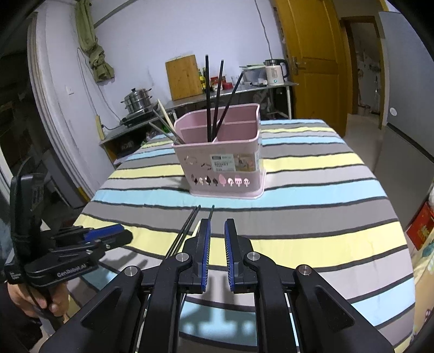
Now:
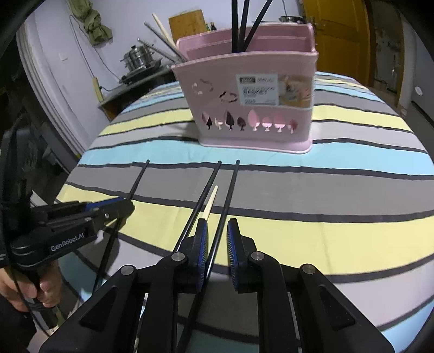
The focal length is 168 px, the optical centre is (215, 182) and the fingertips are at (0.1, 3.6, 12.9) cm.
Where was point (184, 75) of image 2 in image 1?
[180, 152]
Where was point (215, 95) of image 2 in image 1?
[198, 165]
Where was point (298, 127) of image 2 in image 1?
[250, 183]
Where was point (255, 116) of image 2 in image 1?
[223, 178]
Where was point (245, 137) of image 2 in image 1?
[218, 190]
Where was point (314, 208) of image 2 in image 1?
[257, 232]
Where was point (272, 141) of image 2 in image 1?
[235, 192]
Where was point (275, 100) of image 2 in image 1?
[234, 168]
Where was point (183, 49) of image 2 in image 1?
[178, 128]
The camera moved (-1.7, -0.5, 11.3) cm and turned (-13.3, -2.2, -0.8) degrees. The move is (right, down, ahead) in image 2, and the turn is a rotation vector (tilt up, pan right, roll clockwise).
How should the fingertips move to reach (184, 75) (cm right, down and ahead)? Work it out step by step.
Same point in image 1: (180, 152)
Lens distortion: too large to triangulate
Depth by eye ≈ 14.3 cm
Right of the camera ≈ -3.1 cm
Down from the camera ≈ -10.9 cm
From the fingertips = (right, down, depth) - fingertips = (-3.1, -10.9, 14.3) - (0.1, 3.6, 12.9) = (-3.2, -14.5, 1.4) cm
Between the fingers? no
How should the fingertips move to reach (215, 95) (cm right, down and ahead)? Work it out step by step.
Same point in image 1: (198, 165)
Lens distortion: too large to triangulate
Depth by eye ≈ 15.5 cm
Right of the camera ≈ 0.0 cm
Down from the camera ≈ -8.9 cm
From the fingertips = (right, down, depth) - fingertips = (0.0, -8.9, 15.5) - (0.1, 3.6, 12.9) = (-0.1, -12.5, 2.6) cm
Between the fingers? no
